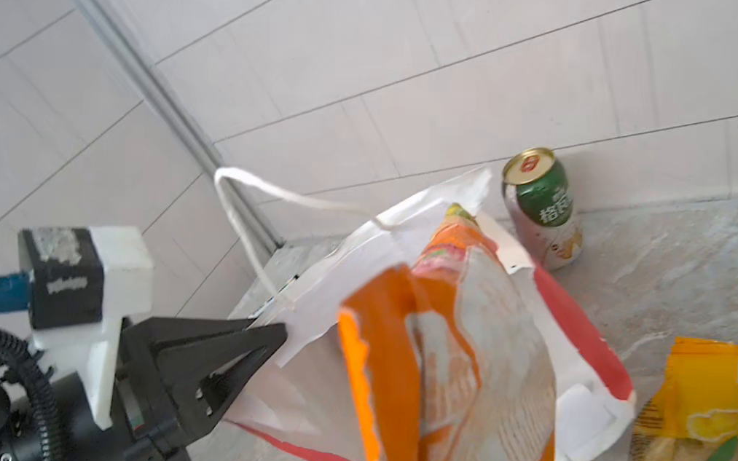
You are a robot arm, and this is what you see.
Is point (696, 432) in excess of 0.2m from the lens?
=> yes
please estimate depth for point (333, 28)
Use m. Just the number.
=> 0.622
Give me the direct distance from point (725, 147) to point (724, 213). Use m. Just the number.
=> 0.062
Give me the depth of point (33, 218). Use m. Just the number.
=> 0.709
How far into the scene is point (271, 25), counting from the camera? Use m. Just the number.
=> 0.665
